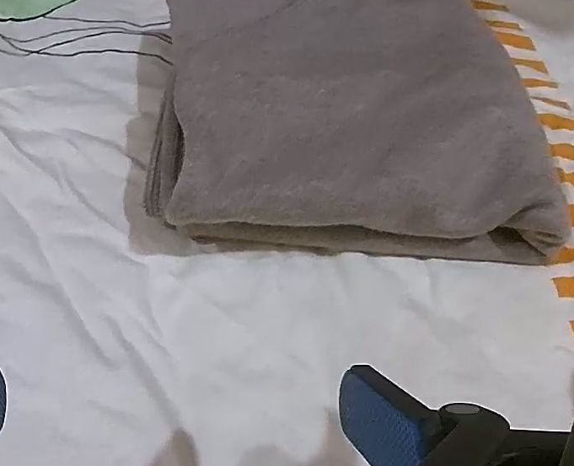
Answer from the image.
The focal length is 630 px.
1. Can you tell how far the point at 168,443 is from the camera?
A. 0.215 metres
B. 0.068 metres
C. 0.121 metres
A. 0.215 metres
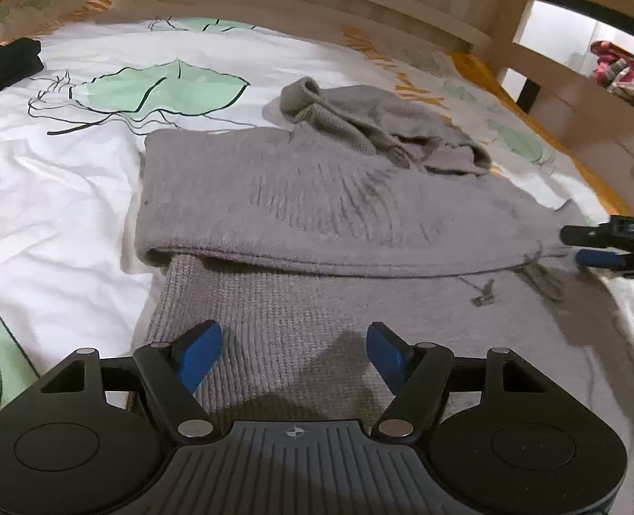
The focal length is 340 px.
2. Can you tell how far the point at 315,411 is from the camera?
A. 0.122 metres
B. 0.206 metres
A. 0.122 metres
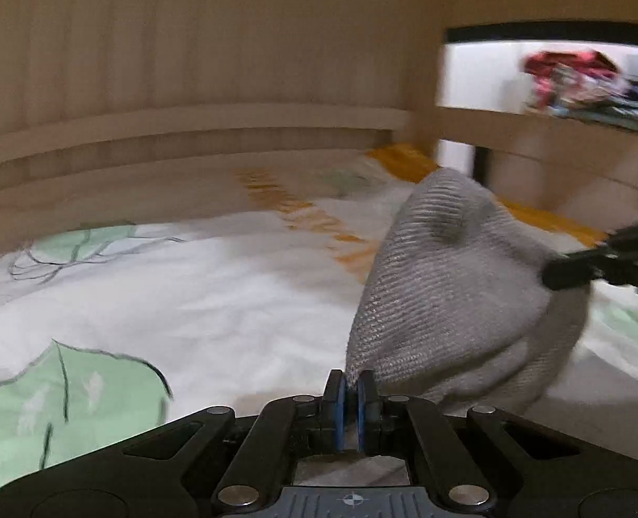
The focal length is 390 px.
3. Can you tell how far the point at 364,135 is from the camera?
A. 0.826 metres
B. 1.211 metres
B. 1.211 metres
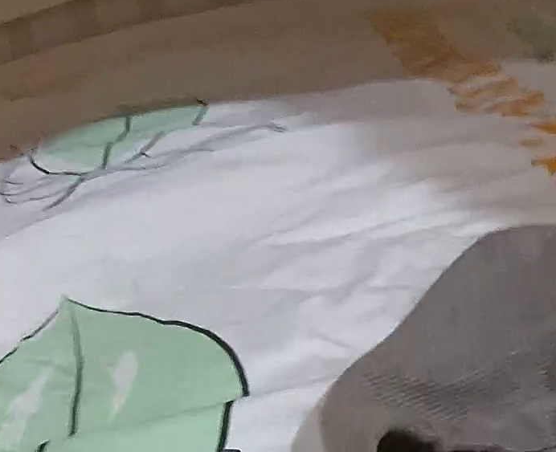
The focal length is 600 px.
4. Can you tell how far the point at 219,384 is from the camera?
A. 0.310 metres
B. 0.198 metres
A. 0.310 metres
